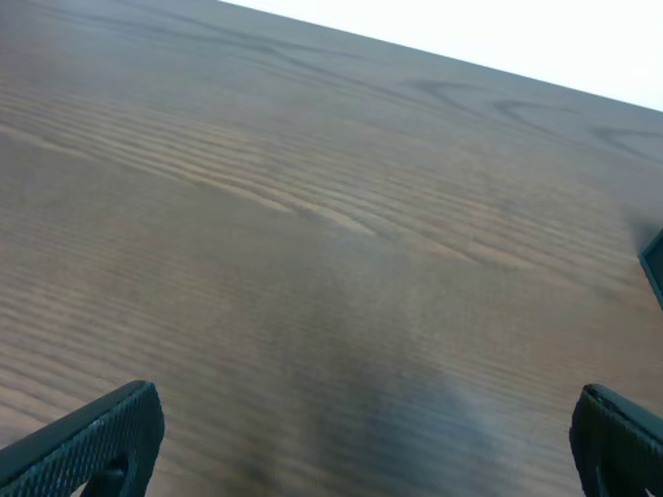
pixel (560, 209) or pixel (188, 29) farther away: pixel (188, 29)
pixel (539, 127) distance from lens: 45.9 centimeters
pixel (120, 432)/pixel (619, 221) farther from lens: pixel (619, 221)
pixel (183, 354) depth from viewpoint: 24.5 centimeters
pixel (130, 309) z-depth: 26.0 centimeters
